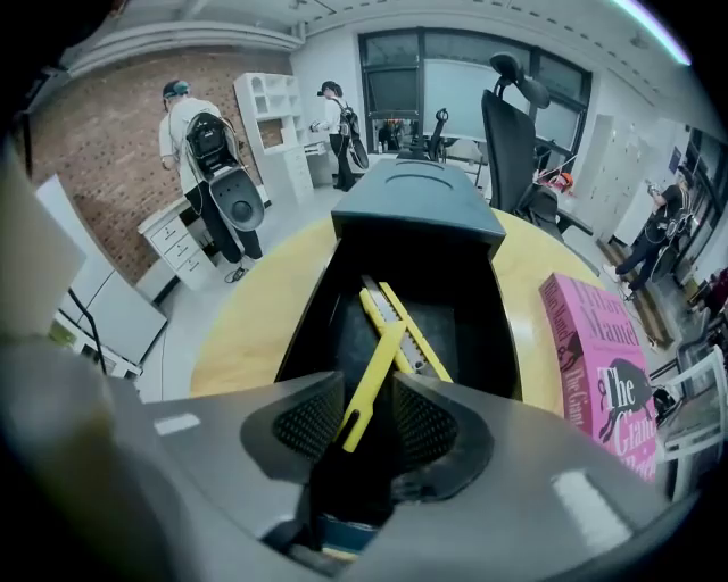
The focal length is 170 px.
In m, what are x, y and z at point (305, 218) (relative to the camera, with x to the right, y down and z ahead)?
(-0.729, -0.820, 1.886)

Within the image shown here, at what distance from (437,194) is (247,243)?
1625 mm

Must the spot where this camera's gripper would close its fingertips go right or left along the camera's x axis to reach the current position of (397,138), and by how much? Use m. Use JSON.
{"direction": "right", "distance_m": 0.513}

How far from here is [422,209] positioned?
13.7cm

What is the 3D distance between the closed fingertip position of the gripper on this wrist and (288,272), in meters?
0.15

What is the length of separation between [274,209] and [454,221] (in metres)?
2.72

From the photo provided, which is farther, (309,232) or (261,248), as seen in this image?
(261,248)

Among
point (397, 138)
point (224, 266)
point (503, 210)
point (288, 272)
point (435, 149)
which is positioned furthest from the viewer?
point (397, 138)

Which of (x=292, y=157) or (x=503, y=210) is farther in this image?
(x=292, y=157)

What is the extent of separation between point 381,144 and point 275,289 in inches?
130.49

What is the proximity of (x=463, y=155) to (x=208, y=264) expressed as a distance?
3.38 meters

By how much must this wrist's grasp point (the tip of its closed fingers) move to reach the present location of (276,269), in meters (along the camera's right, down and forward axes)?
(-0.108, -0.076, 0.097)

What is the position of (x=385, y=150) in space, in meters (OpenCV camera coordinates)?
(0.312, -2.389, 2.504)

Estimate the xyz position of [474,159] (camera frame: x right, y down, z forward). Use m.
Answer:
(1.397, -1.665, 1.695)

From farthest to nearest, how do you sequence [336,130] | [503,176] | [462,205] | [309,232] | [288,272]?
[336,130] → [503,176] → [309,232] → [288,272] → [462,205]

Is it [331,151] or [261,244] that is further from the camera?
[331,151]

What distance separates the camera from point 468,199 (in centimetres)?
15.5

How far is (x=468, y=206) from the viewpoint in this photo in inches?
5.67

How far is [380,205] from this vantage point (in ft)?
0.47

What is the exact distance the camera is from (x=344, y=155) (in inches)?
74.69

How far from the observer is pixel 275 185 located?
2075mm

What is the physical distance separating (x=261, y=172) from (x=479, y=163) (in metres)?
3.02

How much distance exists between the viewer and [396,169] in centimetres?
22.3

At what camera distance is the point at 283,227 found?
1.80 metres

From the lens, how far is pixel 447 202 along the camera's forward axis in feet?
0.48

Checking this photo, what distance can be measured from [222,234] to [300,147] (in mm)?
1626
